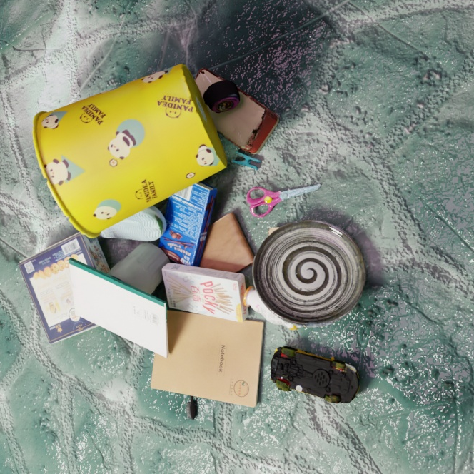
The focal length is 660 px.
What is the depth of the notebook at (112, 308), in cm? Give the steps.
Endpoints: (69, 261), (166, 356)
True span ≈ 24.7 cm
Span in the image = √((166 - 69)² + (356 - 261)²) = 136 px
Distance from the camera = focal length · true span / span in the image = 660 · 24.7 / 136 = 119.9 cm
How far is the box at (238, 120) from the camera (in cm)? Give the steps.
Endpoints: (195, 80), (270, 133)
True span ≈ 16.5 cm
Span in the image = √((270 - 195)² + (133 - 80)²) = 92 px
Distance from the camera = focal length · true span / span in the image = 660 · 16.5 / 92 = 118.4 cm
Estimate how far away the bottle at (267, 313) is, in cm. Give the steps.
Endpoints: (245, 289), (294, 330)
True span ≈ 10.6 cm
Span in the image = √((294 - 245)² + (330 - 289)²) = 64 px
Distance from the camera = focal length · true span / span in the image = 660 · 10.6 / 64 = 109.3 cm
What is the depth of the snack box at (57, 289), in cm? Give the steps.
Endpoints: (55, 243), (88, 329)
True span ≈ 18.5 cm
Span in the image = √((88 - 55)² + (329 - 243)²) = 92 px
Distance from the camera = focal length · true span / span in the image = 660 · 18.5 / 92 = 132.7 cm
